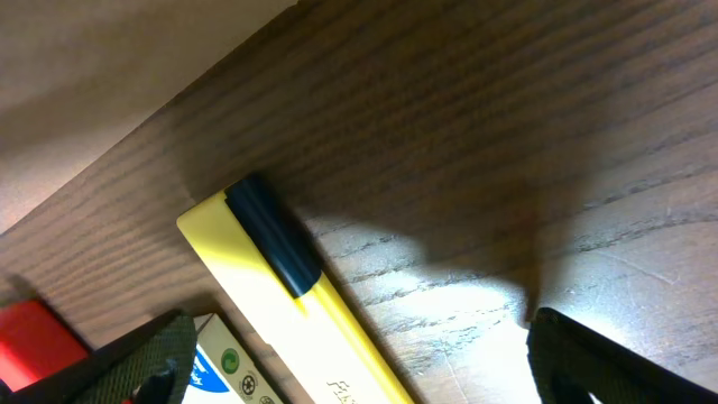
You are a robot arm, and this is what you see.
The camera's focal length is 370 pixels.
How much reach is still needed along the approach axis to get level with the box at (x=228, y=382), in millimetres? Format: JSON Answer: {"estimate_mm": 7}
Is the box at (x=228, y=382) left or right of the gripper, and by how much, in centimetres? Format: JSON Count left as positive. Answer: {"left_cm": 3.9}
